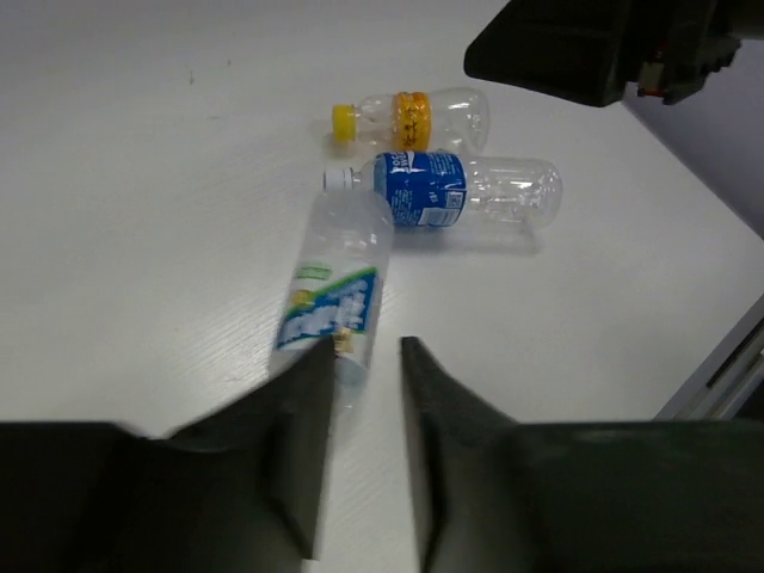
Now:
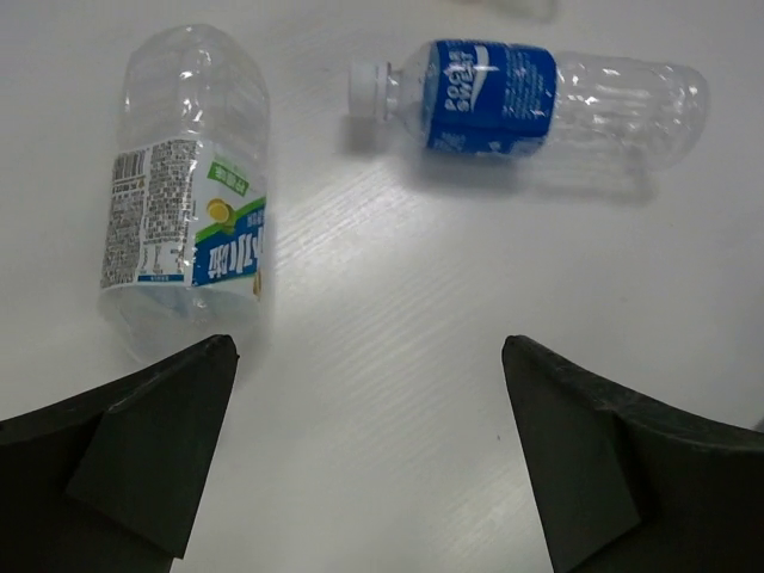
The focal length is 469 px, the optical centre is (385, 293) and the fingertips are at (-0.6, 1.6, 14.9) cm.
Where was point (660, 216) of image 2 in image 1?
[547, 264]
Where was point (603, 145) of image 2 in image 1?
[500, 214]
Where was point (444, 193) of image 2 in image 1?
[395, 255]
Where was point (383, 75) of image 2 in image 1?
[349, 175]
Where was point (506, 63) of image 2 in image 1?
[430, 165]
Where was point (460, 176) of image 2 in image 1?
[405, 242]
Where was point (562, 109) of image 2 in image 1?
[471, 194]
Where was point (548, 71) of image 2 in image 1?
[457, 168]
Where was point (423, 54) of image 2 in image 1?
[374, 161]
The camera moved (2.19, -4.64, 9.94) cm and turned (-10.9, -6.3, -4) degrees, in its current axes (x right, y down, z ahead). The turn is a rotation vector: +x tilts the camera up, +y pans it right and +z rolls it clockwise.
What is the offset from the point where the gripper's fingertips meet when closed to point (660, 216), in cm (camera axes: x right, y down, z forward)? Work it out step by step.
Same point in image 1: (547, 264)
Lens distortion: small
Corrected for the turn = (547, 264) rotated by (10.9, 6.3, 4) degrees = (618, 183)
Disparity in x = 618 - 660 = -42 px
Pixels from centre = 618 - 385 = 233 px
Depth = (focal length × move right - pixels from centre × move ahead) / disparity = (469 × 2.19 - 233 × 9.94) / (-42) = (1027.11 - 2316.02) / (-42) = -1288.91 / (-42) = 30.7 cm
Right of the camera ≈ 18.3 cm
Down from the camera ≈ -5.1 cm
Offset = (right, down, depth) - fingertips = (18.3, -5.1, 30.7) - (-0.6, 1.6, 14.9) = (18.9, -6.7, 15.8) cm
Between the fingers? no
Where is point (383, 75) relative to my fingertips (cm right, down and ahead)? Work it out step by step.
Same point in image 1: (349, 175)
Lens distortion: small
Corrected for the turn = (349, 175) rotated by (10.9, 6.3, 4) degrees = (412, 74)
Disparity in x = 412 - 383 = 29 px
Pixels from centre = 412 - 385 = 27 px
Depth = (focal length × move right - pixels from centre × move ahead) / disparity = (469 × 2.19 - 27 × 9.94) / 29 = (1027.11 - 268.38) / 29 = 758.73 / 29 = 26.2 cm
Right of the camera = (x - centre x) × depth / focal length = (383 - 385) × 26.2 / 469 = -0.1 cm
Down from the camera = (y - centre y) × depth / focal length = (75 - 293) × 26.2 / 469 = -12.2 cm
Offset = (right, down, depth) - fingertips = (-0.1, -12.2, 26.2) - (-0.6, 1.6, 14.9) = (0.5, -13.8, 11.3) cm
Between the fingers? no
